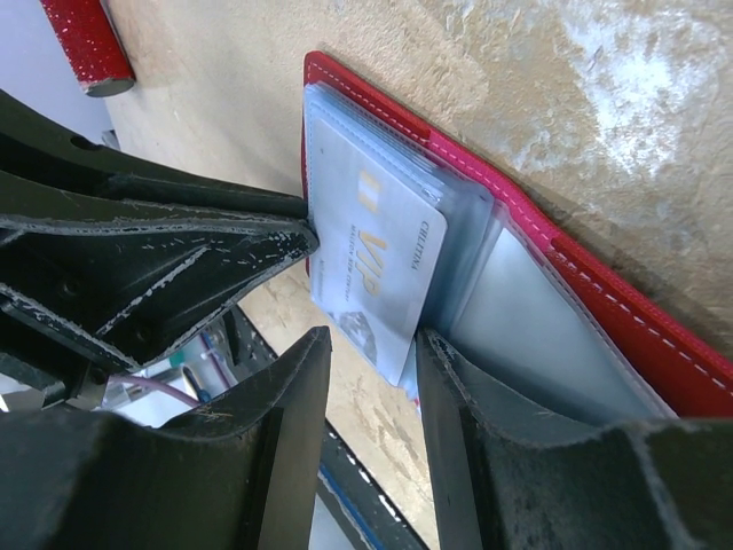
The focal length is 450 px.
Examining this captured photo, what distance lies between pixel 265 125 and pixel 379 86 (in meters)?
0.087

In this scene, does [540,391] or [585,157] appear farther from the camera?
[540,391]

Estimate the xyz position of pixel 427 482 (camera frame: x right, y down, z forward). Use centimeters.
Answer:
(2.4, 9.2, 20.6)

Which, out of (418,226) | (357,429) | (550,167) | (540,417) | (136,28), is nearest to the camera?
(540,417)

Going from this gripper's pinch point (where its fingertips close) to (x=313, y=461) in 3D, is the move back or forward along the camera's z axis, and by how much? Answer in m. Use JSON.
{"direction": "back", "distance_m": 0.036}

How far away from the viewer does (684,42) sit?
2.69 inches

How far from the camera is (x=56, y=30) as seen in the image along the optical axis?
328mm

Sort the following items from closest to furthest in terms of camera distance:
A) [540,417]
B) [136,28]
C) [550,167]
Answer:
[540,417]
[550,167]
[136,28]

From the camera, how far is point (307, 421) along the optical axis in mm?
104

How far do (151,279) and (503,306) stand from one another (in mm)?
113

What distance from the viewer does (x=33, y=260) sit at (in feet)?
0.441

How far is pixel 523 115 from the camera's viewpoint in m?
0.095

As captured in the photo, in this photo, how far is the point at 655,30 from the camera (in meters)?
0.071

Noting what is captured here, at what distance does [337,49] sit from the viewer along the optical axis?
13.7cm

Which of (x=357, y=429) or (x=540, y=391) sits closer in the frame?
(x=540, y=391)

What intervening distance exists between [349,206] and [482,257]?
1.75 inches

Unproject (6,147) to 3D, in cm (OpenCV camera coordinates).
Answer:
(-11.4, -4.2, 13.8)

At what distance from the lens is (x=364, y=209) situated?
0.428ft

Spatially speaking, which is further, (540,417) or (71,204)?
(71,204)

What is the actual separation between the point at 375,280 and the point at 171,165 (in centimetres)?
30.0

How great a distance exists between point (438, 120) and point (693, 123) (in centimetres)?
5.8

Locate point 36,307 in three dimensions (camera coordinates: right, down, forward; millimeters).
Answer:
(-102, 8, 133)

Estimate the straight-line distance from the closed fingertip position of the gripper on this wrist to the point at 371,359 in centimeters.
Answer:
2.2

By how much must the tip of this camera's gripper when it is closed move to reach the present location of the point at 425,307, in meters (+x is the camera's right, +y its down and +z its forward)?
(0.016, -0.010, -0.018)

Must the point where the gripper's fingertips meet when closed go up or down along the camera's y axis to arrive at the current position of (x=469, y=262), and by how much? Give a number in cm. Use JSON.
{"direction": "up", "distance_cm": 2.3}

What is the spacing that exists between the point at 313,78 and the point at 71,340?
0.381 ft

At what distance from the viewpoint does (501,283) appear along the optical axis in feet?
0.367
